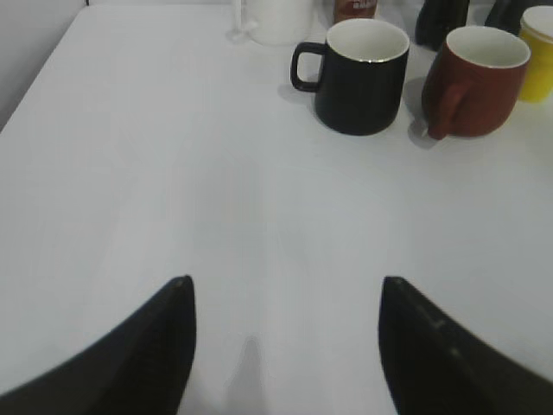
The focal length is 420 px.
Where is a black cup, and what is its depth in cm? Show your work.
Location: (359, 75)
Endpoints: (337, 132), (357, 18)
Apparent size = sqrt((357 - 337)**2 + (132 - 18)**2) = 116 px
Actual size ~ 11.8 cm
Distance = focal length * actual size / apparent size = 420 * 11.8 / 116 = 42.7 cm
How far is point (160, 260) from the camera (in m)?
0.341
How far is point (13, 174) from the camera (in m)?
0.405
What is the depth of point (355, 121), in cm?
43.2
